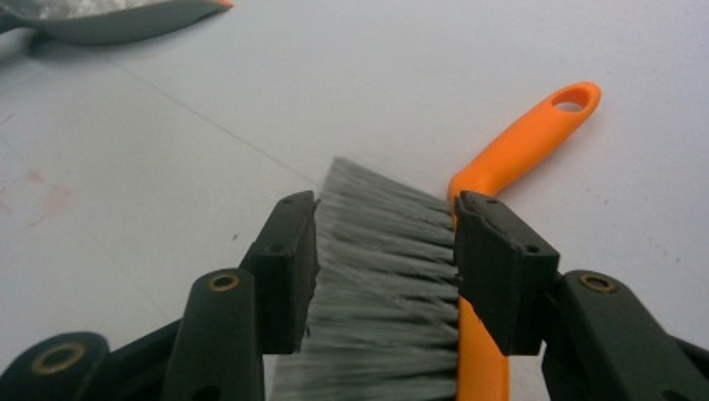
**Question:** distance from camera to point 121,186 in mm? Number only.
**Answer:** 205

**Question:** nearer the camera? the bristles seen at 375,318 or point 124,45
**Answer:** bristles seen at 375,318

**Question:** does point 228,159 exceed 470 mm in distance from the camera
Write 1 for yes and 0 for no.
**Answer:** 0

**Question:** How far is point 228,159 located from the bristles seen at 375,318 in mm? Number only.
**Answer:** 128

